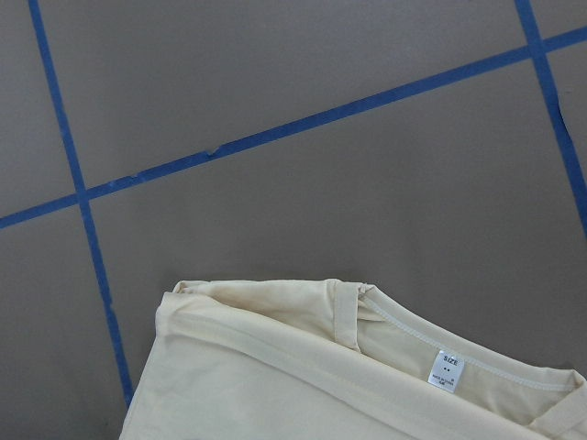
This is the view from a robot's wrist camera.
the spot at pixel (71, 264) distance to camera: 39 centimeters.
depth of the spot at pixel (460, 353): 32 centimeters.
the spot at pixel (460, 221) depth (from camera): 32 centimeters.
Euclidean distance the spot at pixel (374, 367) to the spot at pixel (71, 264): 28 centimeters.
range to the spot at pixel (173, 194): 37 centimeters.
